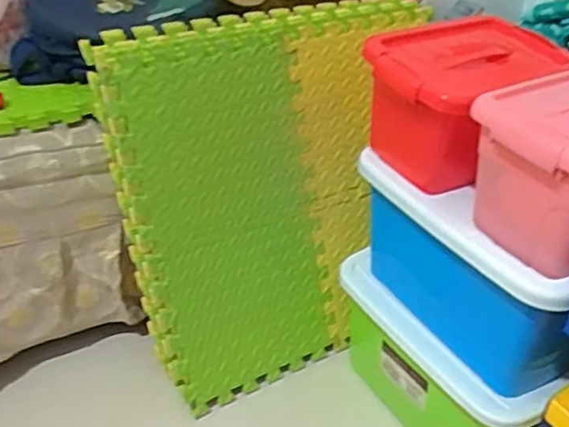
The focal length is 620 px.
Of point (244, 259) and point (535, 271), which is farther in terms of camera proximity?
point (244, 259)

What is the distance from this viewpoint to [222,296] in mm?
1047

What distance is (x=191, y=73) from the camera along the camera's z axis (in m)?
0.94

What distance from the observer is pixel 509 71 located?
820mm

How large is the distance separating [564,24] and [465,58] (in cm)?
43.7

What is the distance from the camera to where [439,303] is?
40.87 inches

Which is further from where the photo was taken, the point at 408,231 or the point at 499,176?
the point at 408,231

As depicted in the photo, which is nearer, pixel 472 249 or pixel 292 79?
pixel 472 249

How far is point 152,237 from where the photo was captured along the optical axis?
987 mm

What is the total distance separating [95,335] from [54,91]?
45.5 centimetres

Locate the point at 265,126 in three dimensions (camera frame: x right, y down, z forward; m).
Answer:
(-0.031, -0.139, 1.001)

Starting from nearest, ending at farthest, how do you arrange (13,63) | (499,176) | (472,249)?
(499,176)
(472,249)
(13,63)

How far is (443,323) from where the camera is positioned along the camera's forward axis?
1037 mm

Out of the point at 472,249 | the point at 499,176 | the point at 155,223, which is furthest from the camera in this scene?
the point at 155,223

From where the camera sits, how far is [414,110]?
2.529 ft

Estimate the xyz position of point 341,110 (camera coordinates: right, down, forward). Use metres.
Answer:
(0.097, -0.175, 1.053)

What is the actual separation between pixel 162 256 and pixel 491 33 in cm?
60.3

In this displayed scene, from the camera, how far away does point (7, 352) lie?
3.702 ft

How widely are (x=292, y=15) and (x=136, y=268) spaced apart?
50.1 centimetres

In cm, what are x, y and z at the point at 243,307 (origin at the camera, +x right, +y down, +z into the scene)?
(-6.9, 16.1, 107.1)

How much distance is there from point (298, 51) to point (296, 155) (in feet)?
0.56

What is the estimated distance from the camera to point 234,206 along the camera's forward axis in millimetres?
1017

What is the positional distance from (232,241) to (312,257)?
16.1cm
